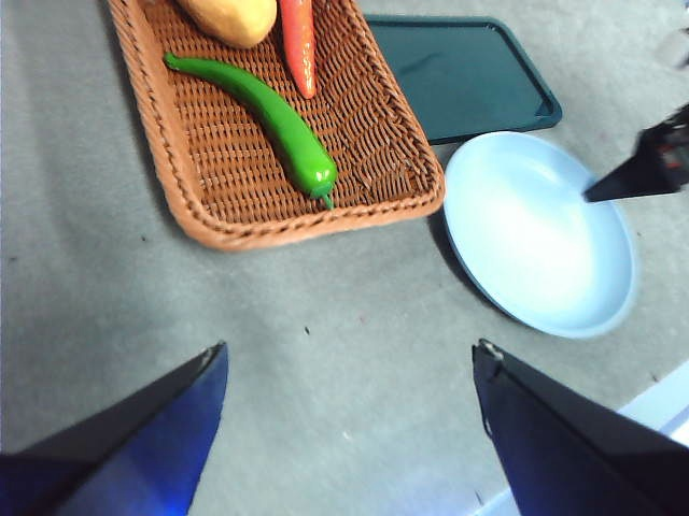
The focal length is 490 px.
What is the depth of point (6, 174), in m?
0.307
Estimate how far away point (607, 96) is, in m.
0.621
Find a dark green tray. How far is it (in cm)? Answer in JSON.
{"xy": [463, 75], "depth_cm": 52.5}
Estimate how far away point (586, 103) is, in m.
0.594
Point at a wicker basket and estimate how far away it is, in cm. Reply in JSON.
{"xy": [156, 151], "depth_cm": 28.5}
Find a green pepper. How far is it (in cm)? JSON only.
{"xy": [264, 119], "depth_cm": 36.3}
